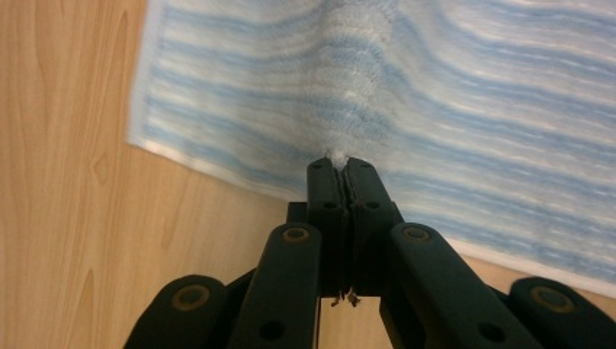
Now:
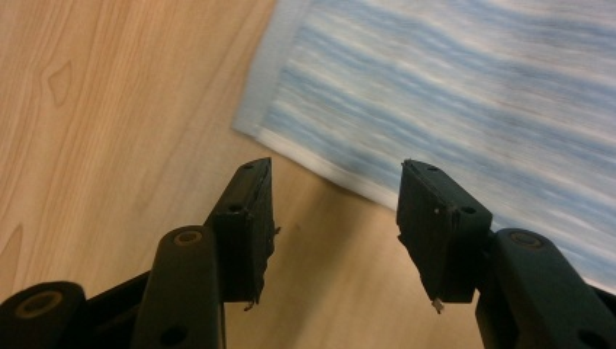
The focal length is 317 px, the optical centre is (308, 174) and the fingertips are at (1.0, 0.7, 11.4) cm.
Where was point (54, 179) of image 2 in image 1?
[107, 234]
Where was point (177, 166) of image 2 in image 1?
[185, 213]
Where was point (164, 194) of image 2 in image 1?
[180, 233]
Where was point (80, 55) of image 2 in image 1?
[111, 147]
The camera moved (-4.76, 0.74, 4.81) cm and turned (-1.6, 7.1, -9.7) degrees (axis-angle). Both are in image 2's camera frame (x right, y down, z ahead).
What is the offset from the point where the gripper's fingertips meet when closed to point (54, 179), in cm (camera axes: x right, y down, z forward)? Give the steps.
Same point in image 1: (107, 234)
Lens distortion: small
With the camera's turn undone = (107, 234) rotated by (1.6, -7.1, 9.7) degrees = (40, 189)
Parallax in x = 40 - 54 = -14 px
Pixels from centre = 40 - 308 = -268 px
Depth = (focal length * move right - pixels from centre * move ahead) / parallax = (317 * (-4.76) - (-268) * 4.81) / (-14) = (-1508.92 - (-1289.08)) / (-14) = -219.84 / (-14) = 15.7 cm
Right of the camera = (x - centre x) * depth / focal length = (54 - 308) * 15.7 / 317 = -12.6 cm
Down from the camera = (y - centre y) * depth / focal length = (179 - 174) * 15.7 / 317 = 0.2 cm
Offset = (right, down, depth) - fingertips = (-12.6, 0.2, 15.7) - (1.0, 0.7, 11.4) = (-13.6, -0.5, 4.3) cm
If I closed now, would that point be between the fingertips? no
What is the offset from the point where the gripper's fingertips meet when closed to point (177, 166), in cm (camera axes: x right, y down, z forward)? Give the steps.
Same point in image 1: (185, 213)
Lens distortion: small
With the camera's turn undone = (185, 213) rotated by (1.6, -7.1, 9.7) degrees = (133, 180)
Parallax in x = 133 - 177 = -44 px
Pixels from centre = 133 - 308 = -175 px
Depth = (focal length * move right - pixels from centre * move ahead) / parallax = (317 * (-4.76) - (-175) * 4.81) / (-44) = (-1508.92 - (-841.75)) / (-44) = -667.17 / (-44) = 15.2 cm
Right of the camera = (x - centre x) * depth / focal length = (177 - 308) * 15.2 / 317 = -6.3 cm
Down from the camera = (y - centre y) * depth / focal length = (166 - 174) * 15.2 / 317 = -0.4 cm
Offset = (right, down, depth) - fingertips = (-6.3, -0.4, 15.2) - (1.0, 0.7, 11.4) = (-7.3, -1.1, 3.8) cm
If I closed now, would that point be between the fingertips? no
